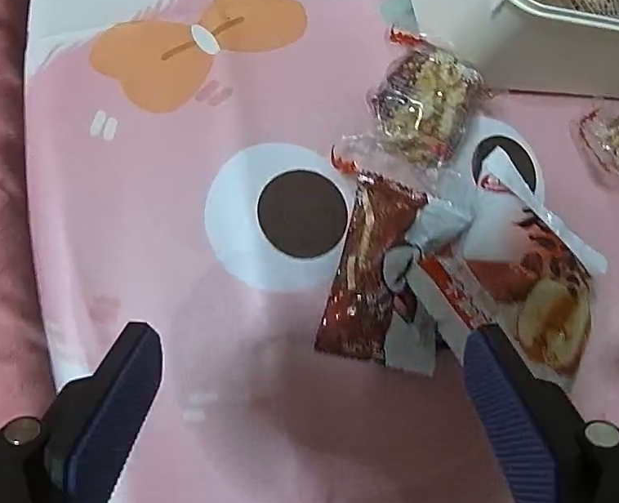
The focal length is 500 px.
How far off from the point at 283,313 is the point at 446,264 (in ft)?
0.236

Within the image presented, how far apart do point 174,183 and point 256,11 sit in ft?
0.337

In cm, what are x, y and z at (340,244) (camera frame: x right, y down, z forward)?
(1.4, -0.3, 22.6)

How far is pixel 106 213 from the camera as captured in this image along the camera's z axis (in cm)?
20.9

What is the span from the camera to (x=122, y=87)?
8.64 inches

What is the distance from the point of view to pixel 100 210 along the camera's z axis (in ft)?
0.684

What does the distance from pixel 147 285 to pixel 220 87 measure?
9.9 cm

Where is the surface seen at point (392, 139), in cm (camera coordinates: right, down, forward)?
(3.7, -5.0, 21.9)

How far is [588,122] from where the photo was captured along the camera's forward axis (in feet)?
0.869

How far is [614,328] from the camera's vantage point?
248 mm

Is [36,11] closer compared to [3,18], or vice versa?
[36,11]

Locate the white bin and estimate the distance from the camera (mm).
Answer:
[597,42], 194 mm

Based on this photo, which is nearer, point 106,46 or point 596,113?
point 106,46

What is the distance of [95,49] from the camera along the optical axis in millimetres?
220

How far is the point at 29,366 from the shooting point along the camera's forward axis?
0.316 m

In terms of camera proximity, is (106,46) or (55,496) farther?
(106,46)

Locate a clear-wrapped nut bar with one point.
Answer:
(424, 100)

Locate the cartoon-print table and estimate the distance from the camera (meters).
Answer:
[162,171], 0.217 meters

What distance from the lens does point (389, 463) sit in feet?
0.699

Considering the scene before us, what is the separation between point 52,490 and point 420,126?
199 millimetres
